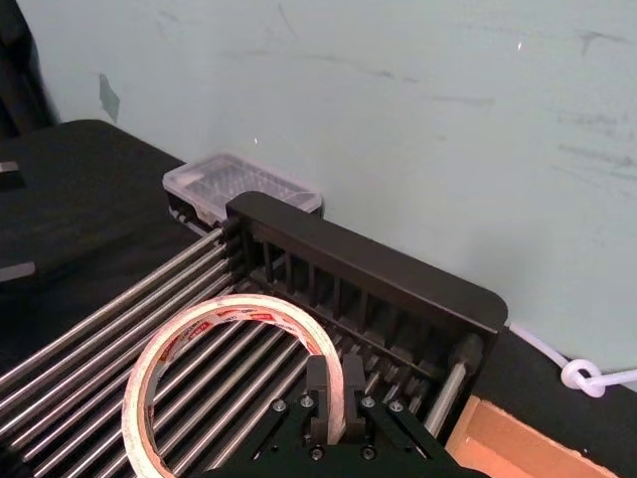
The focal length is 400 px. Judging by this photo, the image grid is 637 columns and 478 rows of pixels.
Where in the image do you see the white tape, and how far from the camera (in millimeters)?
[197, 326], 183 millimeters

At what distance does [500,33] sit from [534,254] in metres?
0.149

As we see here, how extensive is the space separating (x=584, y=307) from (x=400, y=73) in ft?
0.695

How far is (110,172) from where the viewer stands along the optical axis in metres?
0.543

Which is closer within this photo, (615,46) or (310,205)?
(615,46)

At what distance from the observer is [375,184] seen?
35.2 centimetres

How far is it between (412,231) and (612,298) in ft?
0.499

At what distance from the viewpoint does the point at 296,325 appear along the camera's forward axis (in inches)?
7.24

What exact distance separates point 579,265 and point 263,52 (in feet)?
1.027

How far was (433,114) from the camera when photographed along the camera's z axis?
282 mm

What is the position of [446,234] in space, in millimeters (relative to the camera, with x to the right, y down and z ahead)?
(106, -3, 327)

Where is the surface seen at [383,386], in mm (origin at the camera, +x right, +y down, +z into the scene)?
(46, 105, 278)

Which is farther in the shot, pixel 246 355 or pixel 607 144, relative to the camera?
pixel 246 355

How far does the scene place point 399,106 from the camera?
297 mm

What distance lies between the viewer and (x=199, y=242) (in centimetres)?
30.1

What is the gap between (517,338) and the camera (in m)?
0.320

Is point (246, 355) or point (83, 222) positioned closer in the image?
point (246, 355)

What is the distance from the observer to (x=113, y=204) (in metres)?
0.481
